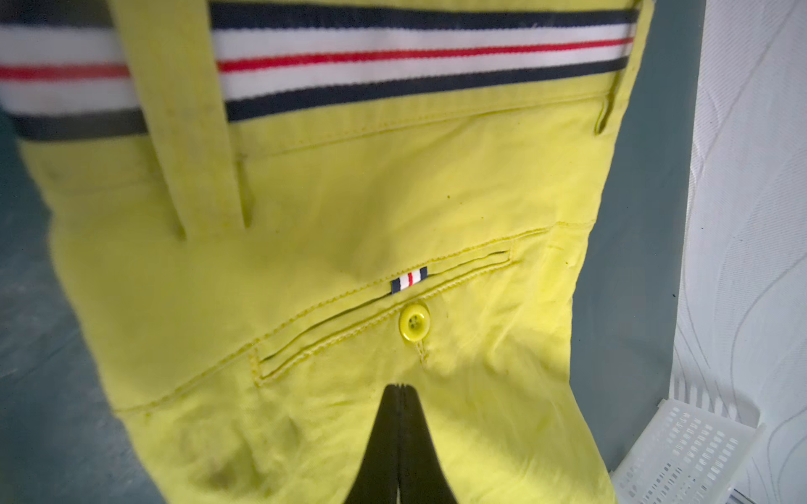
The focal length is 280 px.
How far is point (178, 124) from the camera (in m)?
0.072
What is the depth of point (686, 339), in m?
0.441
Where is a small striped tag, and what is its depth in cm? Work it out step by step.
Pixel: (413, 277)
Edges: (391, 287), (427, 271)
Size in pixels = √((427 − 391)² + (287 − 271)²) = 39 px
Real size ≈ 1.8 cm
Depth = focal length × real size ÷ size in pixels = 280 × 1.8 ÷ 39 = 12.9 cm
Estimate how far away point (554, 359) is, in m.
0.204
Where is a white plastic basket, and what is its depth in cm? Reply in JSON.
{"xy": [687, 455], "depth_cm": 42.6}
